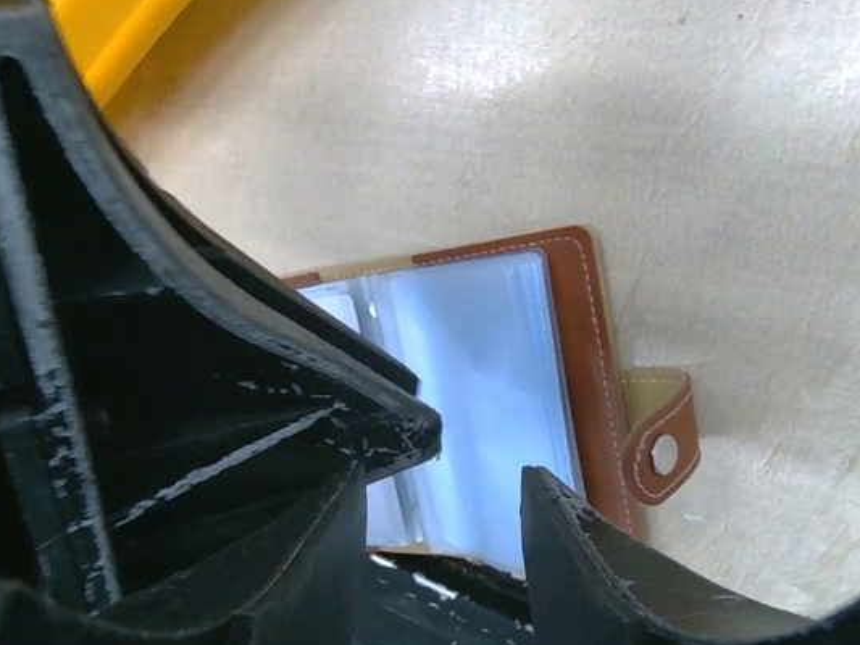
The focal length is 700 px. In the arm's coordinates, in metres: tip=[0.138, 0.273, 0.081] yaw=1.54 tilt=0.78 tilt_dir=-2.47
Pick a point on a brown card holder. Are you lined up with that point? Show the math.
Brown card holder: pixel (633, 411)
Where the gripper would land if lowered straight down: (554, 417)
Error right in the image ≈ 0.018 m
Error up in the image ≈ 0.002 m
Image right, in the arm's axes = (cos(yaw), sin(yaw)) = (cos(1.54), sin(1.54)) = (0.031, 1.000)
Image up, in the arm's axes = (-sin(yaw), cos(yaw)) = (-1.000, 0.031)
Move = error right × image right + error up × image up = 0.018 × (0.031, 1.000) + 0.002 × (-1.000, 0.031) = (-0.001, 0.018) m
Target = tip + move = (0.138, 0.273) + (-0.001, 0.018) = (0.137, 0.291) m
Length of the move = √((-0.001)² + 0.018²) = 0.018 m
Lined up (within 0.02 m)? 0.018 < 0.02, so yes
